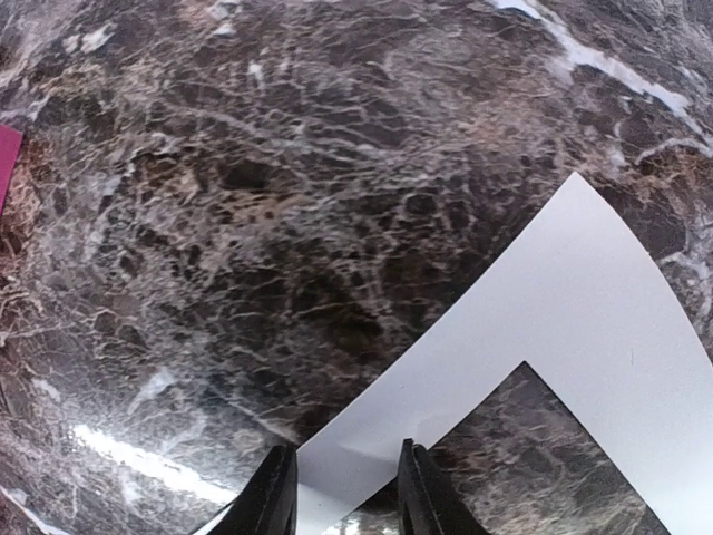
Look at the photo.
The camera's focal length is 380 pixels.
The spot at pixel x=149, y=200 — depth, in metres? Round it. approximately 0.10 metres
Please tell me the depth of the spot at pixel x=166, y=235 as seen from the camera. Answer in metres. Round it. approximately 0.10 metres
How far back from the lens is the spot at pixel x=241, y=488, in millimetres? approximately 98 millimetres
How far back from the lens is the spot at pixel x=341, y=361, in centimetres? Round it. approximately 10 centimetres
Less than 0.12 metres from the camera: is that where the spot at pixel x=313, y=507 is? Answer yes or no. yes
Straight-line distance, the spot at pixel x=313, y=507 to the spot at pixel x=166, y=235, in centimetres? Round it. approximately 9 centimetres
